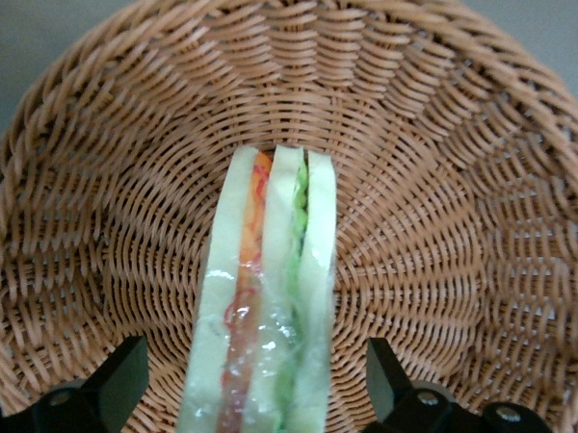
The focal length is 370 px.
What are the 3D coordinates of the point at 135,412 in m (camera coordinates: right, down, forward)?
(-0.090, 0.115, 0.216)

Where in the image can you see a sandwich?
[256,391]

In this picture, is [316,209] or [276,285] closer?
[276,285]

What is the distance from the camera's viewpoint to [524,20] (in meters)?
0.20

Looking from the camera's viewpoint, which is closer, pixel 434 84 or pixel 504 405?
pixel 504 405

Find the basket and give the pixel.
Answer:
(439, 180)

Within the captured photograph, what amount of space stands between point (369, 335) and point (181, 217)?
0.409 feet

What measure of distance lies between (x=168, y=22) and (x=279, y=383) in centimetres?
14.3

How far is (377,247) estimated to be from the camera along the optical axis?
20.4 cm

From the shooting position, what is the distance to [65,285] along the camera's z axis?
0.654 ft

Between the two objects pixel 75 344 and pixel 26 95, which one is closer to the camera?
pixel 26 95

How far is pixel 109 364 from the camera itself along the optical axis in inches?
4.82

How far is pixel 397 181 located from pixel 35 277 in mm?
190

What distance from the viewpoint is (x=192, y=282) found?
0.21 m

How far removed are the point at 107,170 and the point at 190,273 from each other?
7.0 centimetres

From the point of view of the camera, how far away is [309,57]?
0.18 meters

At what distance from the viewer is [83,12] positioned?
0.658 feet

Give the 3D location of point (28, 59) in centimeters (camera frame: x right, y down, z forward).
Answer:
(-14.3, -8.6, 20.5)

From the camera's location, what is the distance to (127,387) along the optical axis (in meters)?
0.13
